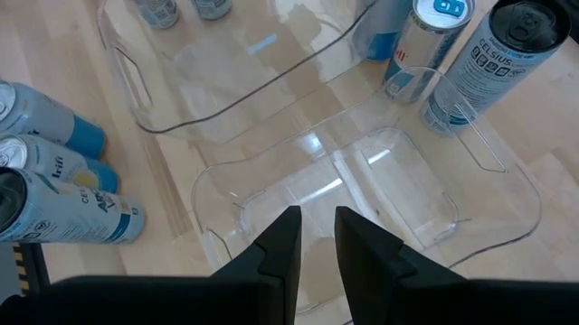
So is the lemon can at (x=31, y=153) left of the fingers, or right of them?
left
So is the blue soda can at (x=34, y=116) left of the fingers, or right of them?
left
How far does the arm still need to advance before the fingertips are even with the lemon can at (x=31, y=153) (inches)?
6.1 in
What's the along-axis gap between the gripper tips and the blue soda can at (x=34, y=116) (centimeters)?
19.6 cm
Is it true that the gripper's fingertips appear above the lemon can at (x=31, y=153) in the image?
no
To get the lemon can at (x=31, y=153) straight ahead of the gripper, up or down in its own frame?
down
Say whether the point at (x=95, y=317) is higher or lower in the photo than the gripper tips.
lower
